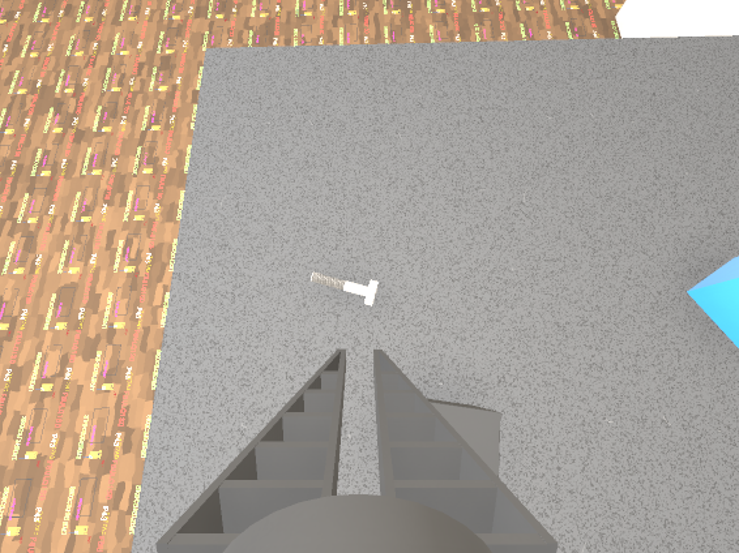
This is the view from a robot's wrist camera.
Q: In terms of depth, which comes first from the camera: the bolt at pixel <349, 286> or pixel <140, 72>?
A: The bolt at pixel <349, 286>
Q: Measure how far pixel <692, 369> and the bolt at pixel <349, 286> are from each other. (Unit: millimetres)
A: 259 mm
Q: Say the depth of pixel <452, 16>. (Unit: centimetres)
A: 142.9 cm
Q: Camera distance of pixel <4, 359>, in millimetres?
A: 1051 mm
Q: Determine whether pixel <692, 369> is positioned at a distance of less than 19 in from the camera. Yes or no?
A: Yes
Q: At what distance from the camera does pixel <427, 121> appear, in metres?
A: 0.322 m
